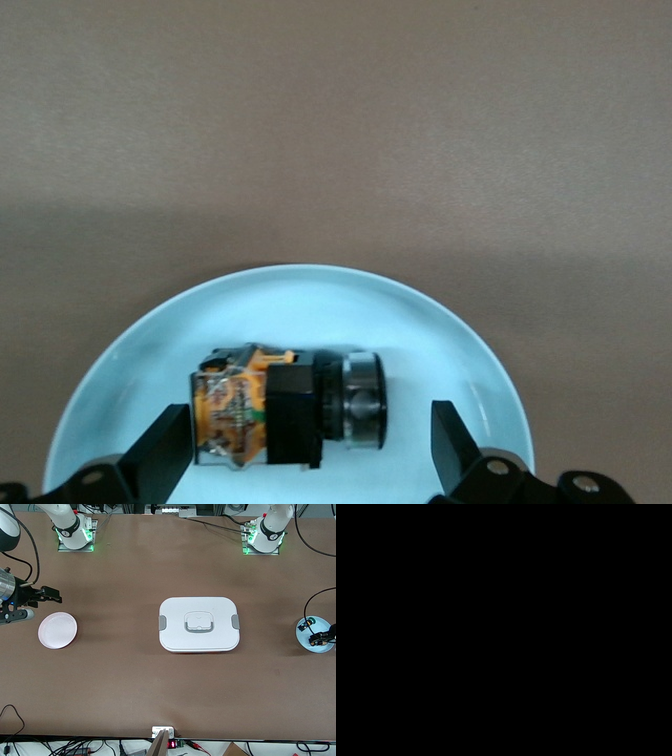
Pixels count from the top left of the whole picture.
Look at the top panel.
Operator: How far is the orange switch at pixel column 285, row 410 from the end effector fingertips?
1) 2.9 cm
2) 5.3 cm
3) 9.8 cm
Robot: 1
